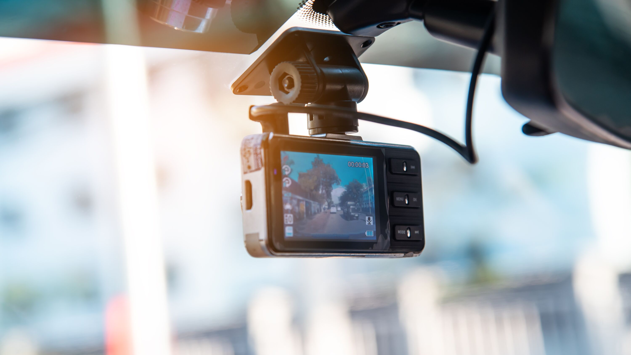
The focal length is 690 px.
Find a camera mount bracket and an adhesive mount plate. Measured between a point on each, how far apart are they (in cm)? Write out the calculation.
Camera mount bracket: at (309, 79), depth: about 31.8 cm
Adhesive mount plate: at (293, 52), depth: about 33.5 cm
Gap in the image plane: about 1.7 cm
Depth gap = 33.5 - 31.8 = 1.7 cm
Straight-line distance = sqrt(gap in the image plane^2 + depth gap^2) = sqrt(1.7^2 + 1.7^2) = 2.4 cm
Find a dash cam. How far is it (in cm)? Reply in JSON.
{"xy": [324, 162], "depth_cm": 31.7}
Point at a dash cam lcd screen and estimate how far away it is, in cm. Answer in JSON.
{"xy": [327, 197], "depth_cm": 31.5}
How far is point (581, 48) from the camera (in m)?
0.199
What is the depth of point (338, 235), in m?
0.316
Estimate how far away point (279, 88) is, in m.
0.326
